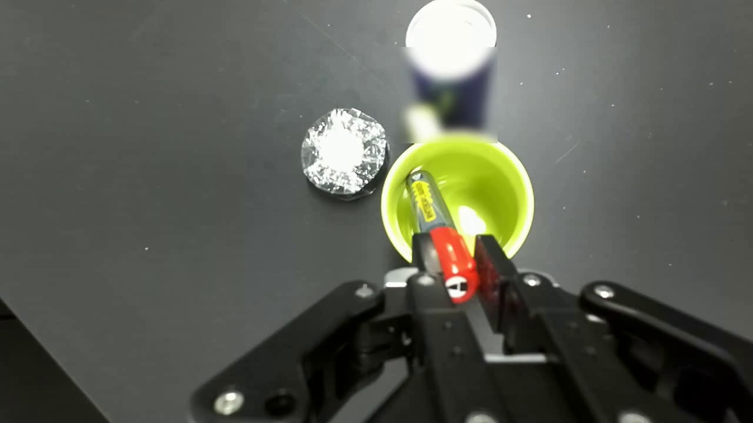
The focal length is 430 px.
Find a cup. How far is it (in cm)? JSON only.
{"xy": [450, 34], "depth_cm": 25.1}
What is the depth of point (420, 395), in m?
0.09
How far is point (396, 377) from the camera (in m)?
0.34
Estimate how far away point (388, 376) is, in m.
0.34
